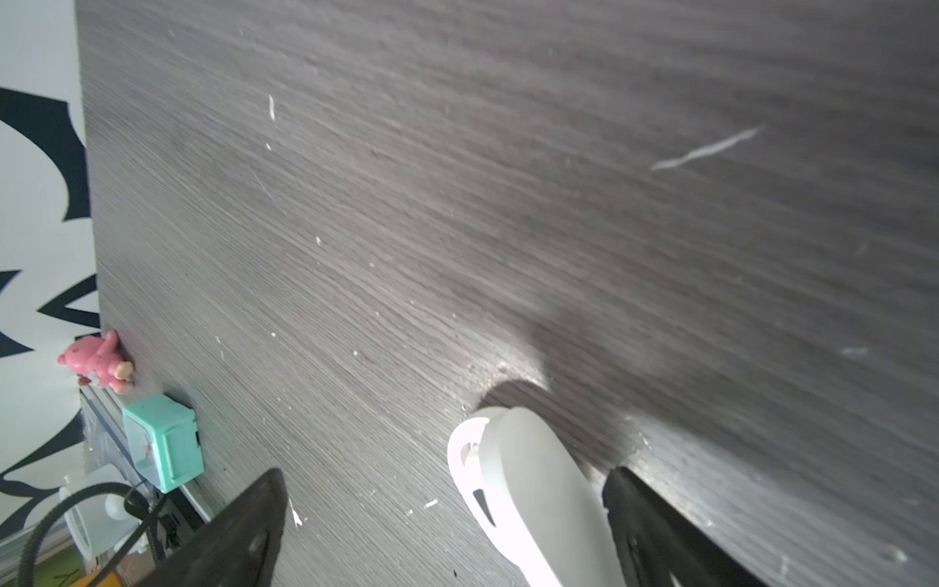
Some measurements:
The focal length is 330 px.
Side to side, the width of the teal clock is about 6.2 cm.
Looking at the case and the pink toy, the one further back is the pink toy.
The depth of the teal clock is 26.4 cm.
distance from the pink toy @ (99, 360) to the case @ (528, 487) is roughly 43.0 cm
